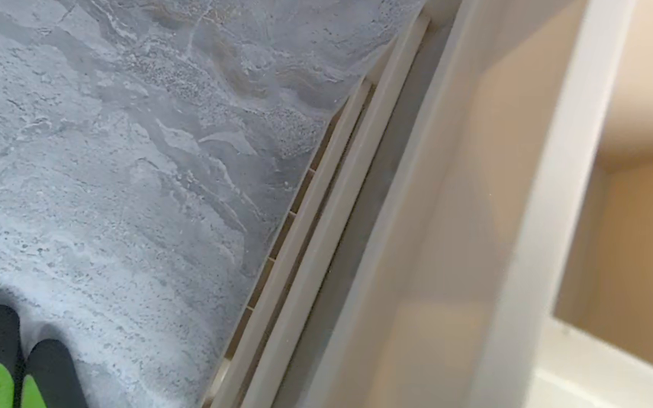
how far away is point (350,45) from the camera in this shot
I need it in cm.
35.2 cm
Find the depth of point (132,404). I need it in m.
0.305 m
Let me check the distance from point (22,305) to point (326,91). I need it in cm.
21.3 cm
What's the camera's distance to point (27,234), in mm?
300 mm
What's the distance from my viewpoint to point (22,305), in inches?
11.7 in
